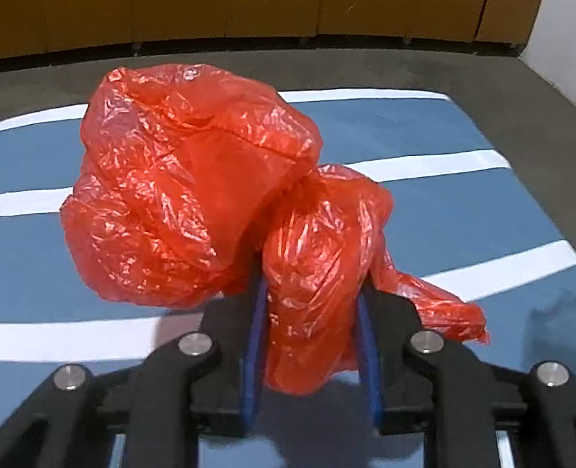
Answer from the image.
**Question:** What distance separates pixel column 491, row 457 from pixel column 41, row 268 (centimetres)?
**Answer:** 28.2 cm

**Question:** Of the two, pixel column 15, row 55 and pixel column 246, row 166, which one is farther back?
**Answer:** Pixel column 15, row 55

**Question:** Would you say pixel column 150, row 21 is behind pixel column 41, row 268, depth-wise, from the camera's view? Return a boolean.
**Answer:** True

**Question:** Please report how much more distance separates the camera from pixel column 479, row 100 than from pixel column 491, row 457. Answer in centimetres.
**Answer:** 136.3 cm

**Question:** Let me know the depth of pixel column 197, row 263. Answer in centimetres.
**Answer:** 10.0 cm

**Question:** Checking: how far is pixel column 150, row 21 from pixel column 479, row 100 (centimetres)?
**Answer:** 130.3 cm

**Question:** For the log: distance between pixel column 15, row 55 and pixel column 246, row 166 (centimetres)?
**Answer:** 178.9 cm

